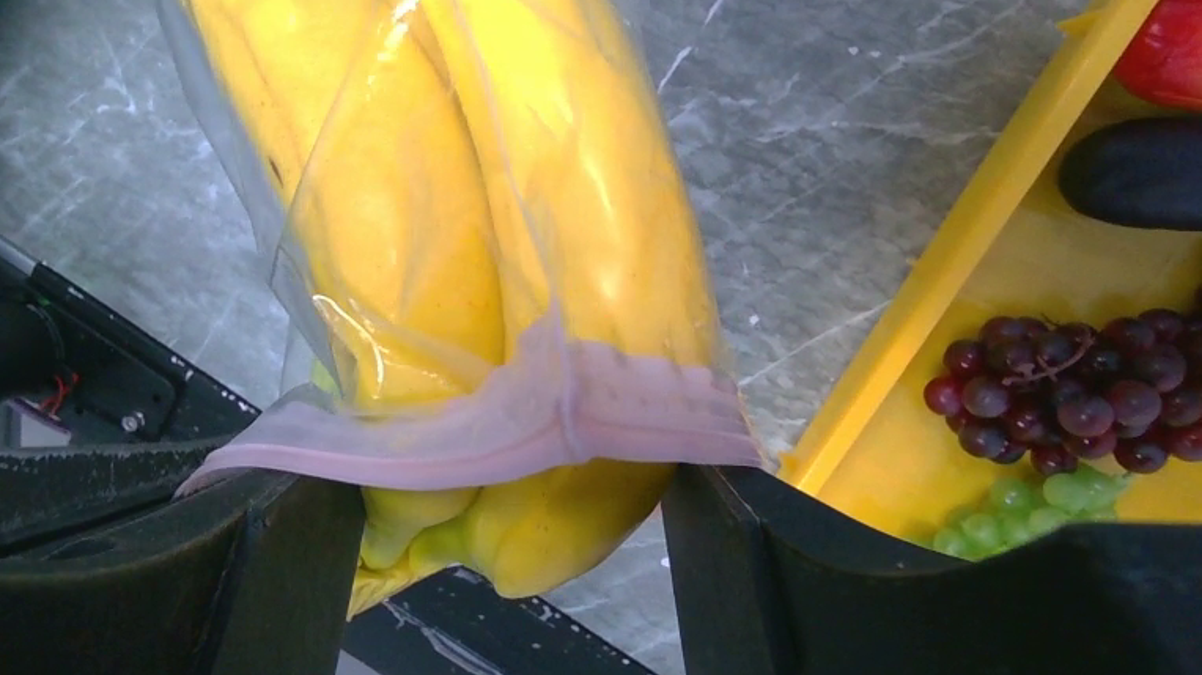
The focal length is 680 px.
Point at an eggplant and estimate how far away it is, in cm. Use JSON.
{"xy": [1130, 170], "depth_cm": 30.3}
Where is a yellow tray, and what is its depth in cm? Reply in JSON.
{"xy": [1018, 257], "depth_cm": 35.1}
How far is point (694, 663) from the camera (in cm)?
11.5
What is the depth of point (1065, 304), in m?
0.35
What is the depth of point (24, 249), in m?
0.42
